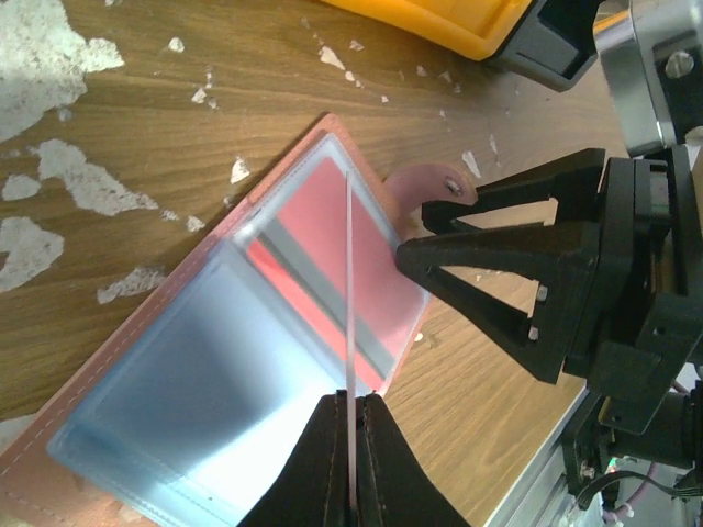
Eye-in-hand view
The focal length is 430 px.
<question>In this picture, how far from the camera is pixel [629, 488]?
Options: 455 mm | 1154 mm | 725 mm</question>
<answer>455 mm</answer>
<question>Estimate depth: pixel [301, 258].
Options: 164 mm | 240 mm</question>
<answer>164 mm</answer>
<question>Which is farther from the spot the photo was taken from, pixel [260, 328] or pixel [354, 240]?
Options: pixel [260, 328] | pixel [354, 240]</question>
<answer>pixel [354, 240]</answer>
